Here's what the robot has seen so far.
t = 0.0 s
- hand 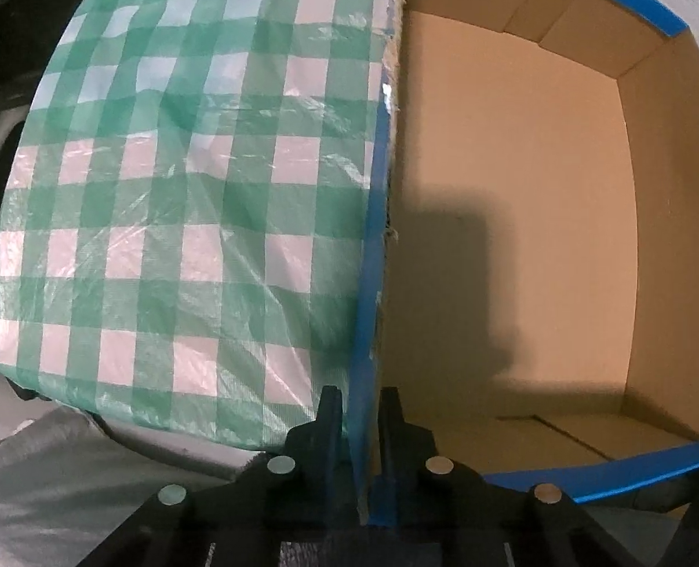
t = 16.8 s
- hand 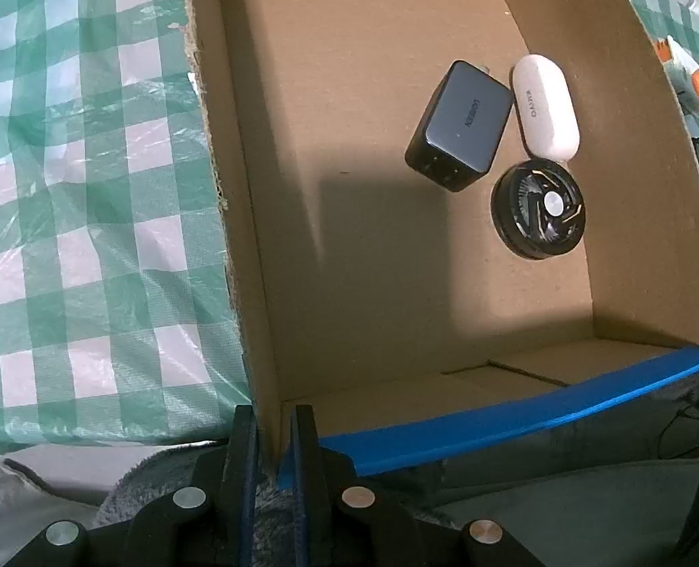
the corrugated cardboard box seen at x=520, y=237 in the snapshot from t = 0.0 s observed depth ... 20.9 centimetres
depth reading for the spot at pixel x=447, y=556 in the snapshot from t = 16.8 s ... 6.5 centimetres
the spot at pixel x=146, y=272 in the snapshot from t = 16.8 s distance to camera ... 21.6 centimetres
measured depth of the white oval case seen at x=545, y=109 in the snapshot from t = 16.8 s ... 21.9 centimetres
